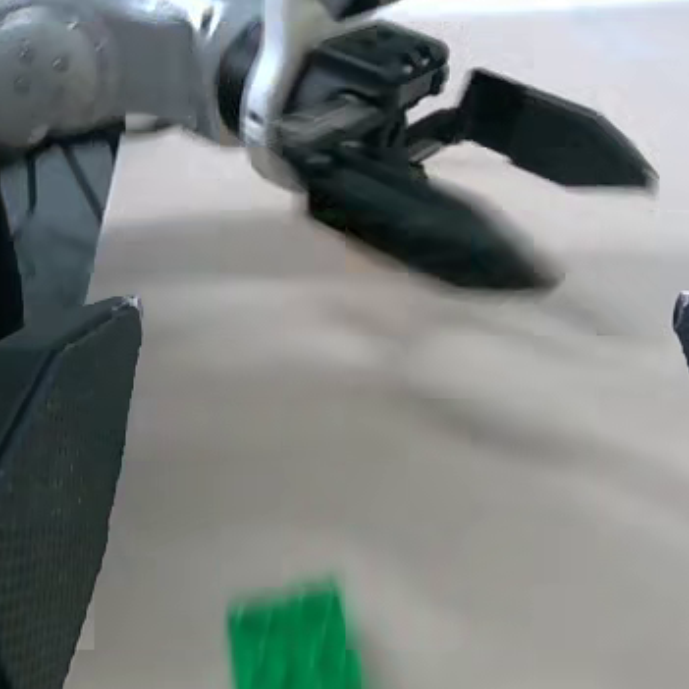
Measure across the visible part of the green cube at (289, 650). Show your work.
Physical size ≈ 2.9 cm
Edges: (230, 657), (355, 644)
Size in pixels = sqrt((355 - 230)^2 + (657 - 644)^2) = 126 px
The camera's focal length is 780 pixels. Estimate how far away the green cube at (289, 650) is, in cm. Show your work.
Distance = focal length * physical size / size in pixels = 780 * 2.9 / 126 = 18.0 cm
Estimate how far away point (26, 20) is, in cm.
27.7
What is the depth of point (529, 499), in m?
0.25
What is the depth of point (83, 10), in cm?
28.1
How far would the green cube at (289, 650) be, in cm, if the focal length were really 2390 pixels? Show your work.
Distance = focal length * physical size / size in pixels = 2390 * 2.9 / 126 = 55.0 cm
